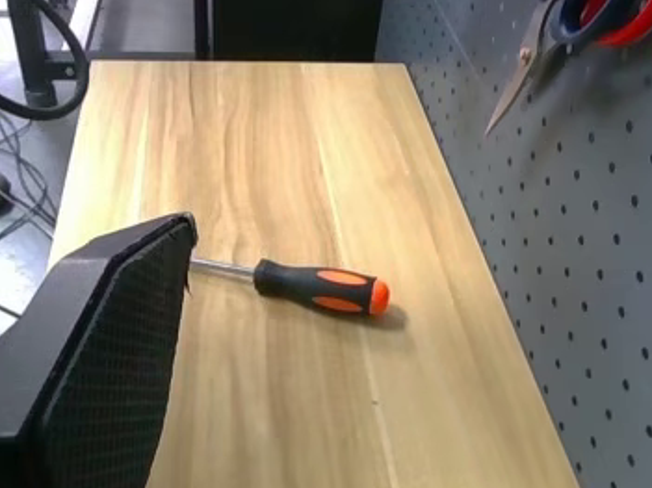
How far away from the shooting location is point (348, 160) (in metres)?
0.58

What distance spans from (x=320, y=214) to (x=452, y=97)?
0.464 feet

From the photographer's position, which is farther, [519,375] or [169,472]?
[519,375]

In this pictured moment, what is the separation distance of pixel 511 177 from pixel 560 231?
71 mm

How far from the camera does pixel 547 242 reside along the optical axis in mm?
408

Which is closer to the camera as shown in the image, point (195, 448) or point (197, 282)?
point (195, 448)

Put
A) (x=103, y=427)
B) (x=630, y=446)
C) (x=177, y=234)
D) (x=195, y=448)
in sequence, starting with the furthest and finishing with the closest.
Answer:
(x=195, y=448)
(x=630, y=446)
(x=177, y=234)
(x=103, y=427)

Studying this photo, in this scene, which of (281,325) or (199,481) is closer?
(199,481)

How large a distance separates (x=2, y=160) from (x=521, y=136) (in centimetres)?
132.7

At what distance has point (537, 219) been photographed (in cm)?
41.8

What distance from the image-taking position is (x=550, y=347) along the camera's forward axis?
412 mm

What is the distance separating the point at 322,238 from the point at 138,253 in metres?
0.42

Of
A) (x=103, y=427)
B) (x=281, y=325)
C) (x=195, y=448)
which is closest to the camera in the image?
(x=103, y=427)

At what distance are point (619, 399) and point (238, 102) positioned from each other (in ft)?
1.32

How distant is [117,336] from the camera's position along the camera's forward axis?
0.08 meters

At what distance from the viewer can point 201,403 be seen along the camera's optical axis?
411mm

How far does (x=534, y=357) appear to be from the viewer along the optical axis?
43.3cm

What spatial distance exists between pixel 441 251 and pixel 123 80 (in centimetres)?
31.9

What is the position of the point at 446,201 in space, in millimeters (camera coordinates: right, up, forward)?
(91, 32, 549)

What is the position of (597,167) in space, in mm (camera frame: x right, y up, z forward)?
(130, 36, 345)

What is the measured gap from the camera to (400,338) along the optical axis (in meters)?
0.45

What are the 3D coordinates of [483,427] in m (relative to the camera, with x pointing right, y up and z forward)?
(0.087, -0.100, 0.409)

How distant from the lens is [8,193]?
4.695ft
